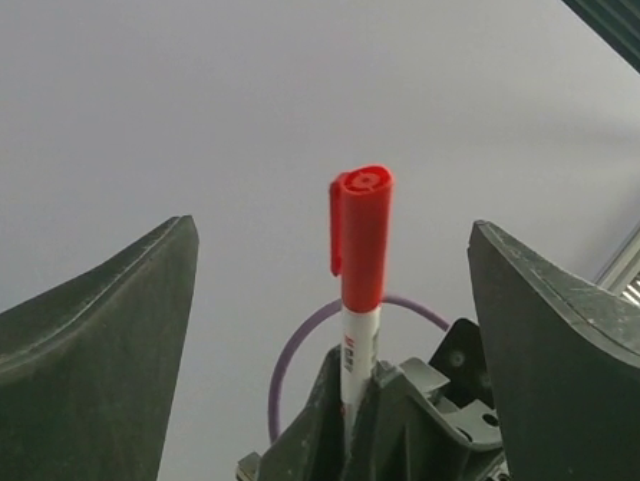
- am I lined up on the red cap at (360,190) to within 4 centimetres
(yes/no)
- Yes.
